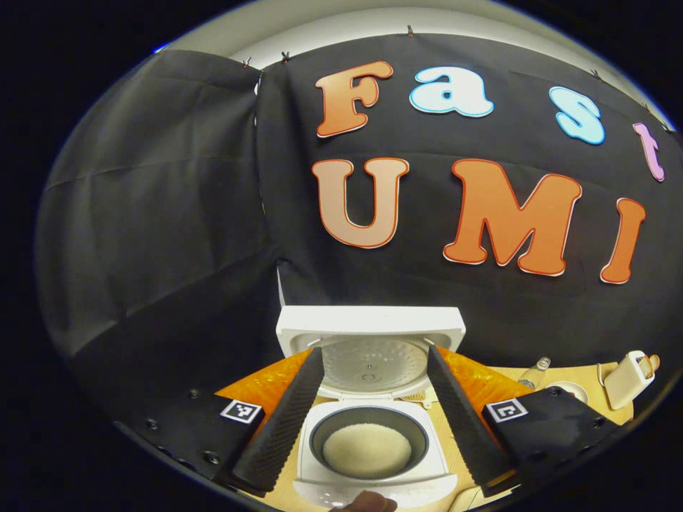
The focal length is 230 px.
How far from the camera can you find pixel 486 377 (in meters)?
0.08

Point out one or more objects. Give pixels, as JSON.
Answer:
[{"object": "open cooker", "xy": [371, 441]}]

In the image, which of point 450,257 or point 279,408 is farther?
point 450,257

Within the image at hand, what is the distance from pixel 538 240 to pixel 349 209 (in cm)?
55.2

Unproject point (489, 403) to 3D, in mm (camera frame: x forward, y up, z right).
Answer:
(61, -72, 60)

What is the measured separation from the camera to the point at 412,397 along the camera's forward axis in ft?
1.55

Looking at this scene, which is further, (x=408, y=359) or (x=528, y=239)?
(x=528, y=239)

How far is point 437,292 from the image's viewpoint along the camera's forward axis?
0.60m

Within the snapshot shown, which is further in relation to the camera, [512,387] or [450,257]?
[450,257]

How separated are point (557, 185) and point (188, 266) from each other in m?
0.99

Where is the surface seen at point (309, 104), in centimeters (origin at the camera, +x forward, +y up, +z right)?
(63.7, 61.0, -13.5)

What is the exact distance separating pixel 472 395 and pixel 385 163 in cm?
61.5

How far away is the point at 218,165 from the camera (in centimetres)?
61.8

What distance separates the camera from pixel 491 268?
0.49 meters

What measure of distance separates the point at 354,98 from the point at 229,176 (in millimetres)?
498

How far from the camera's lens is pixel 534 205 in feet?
1.25

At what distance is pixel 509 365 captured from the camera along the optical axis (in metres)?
0.51

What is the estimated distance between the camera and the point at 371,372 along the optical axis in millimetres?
309
